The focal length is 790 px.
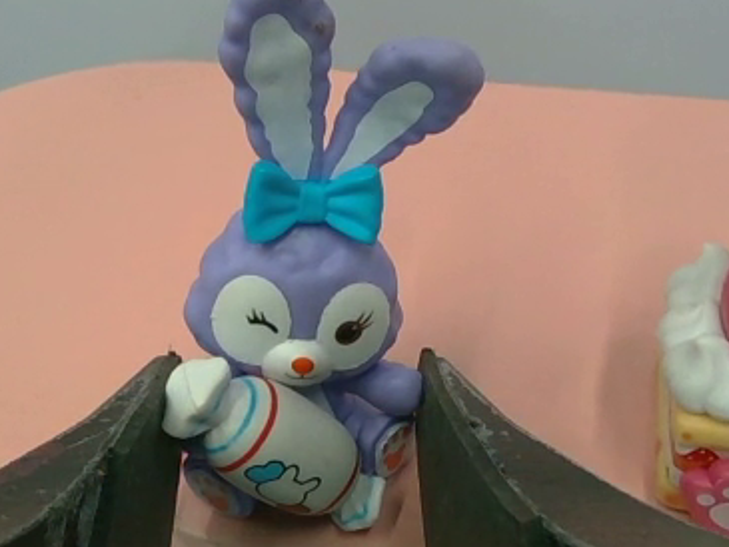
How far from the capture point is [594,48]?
0.48m

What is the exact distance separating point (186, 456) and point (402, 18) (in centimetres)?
41.7

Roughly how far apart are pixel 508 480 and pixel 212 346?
59 millimetres

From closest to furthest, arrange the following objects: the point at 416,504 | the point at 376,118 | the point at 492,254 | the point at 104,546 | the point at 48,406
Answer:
the point at 104,546 < the point at 376,118 < the point at 416,504 < the point at 48,406 < the point at 492,254

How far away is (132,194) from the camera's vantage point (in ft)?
0.77

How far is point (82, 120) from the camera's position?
27.2 cm

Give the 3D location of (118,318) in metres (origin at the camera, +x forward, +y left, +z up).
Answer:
(0.192, 0.061, -0.011)

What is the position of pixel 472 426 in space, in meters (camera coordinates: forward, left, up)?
(0.107, -0.014, -0.021)

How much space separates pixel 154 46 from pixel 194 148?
35.1 centimetres

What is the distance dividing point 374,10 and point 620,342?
380 mm

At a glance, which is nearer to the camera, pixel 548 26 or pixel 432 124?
pixel 432 124

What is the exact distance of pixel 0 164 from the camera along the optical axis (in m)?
0.25

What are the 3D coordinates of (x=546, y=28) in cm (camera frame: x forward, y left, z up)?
(48.0, -11.0, 14.9)

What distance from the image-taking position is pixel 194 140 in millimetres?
254

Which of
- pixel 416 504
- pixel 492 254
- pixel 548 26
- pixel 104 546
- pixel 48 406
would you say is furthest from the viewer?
pixel 548 26

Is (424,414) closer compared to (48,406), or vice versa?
(424,414)

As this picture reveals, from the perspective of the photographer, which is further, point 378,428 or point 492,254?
point 492,254

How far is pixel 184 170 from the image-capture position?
0.24 m

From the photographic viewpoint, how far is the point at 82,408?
17.0 cm

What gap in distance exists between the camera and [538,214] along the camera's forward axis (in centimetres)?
20.8

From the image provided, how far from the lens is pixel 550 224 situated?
20.5 centimetres

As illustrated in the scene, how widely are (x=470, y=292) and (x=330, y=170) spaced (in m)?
0.07
